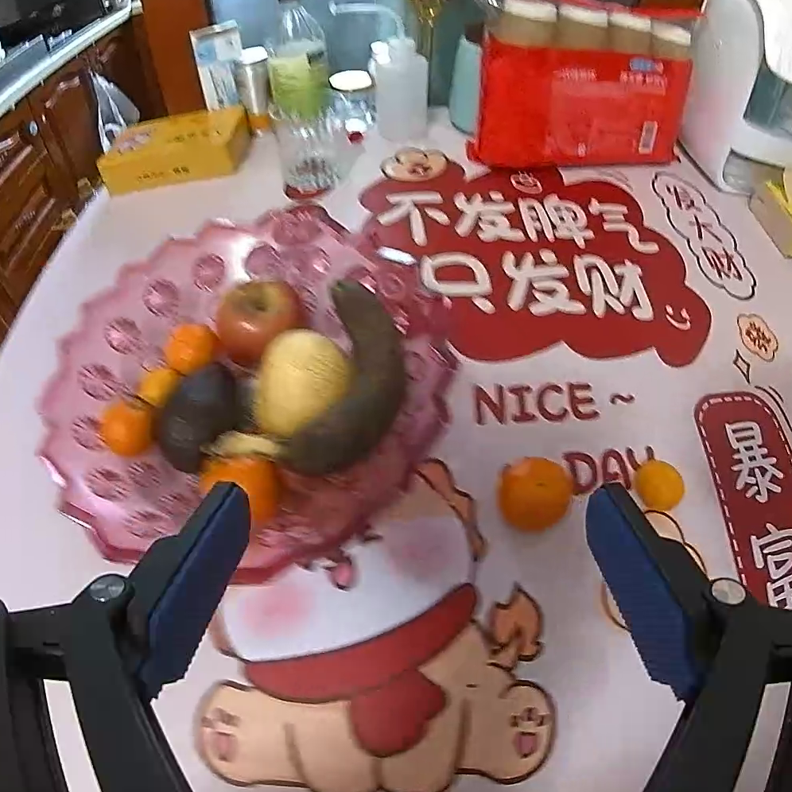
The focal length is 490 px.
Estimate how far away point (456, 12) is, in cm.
53.0
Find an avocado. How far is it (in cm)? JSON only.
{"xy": [196, 413], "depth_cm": 27.4}
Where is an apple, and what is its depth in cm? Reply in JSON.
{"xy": [259, 319], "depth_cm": 31.0}
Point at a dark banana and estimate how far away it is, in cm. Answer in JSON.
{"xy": [364, 385], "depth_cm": 26.9}
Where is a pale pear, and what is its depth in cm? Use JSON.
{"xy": [303, 382], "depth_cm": 27.0}
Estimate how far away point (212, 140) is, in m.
0.488
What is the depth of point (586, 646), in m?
0.242
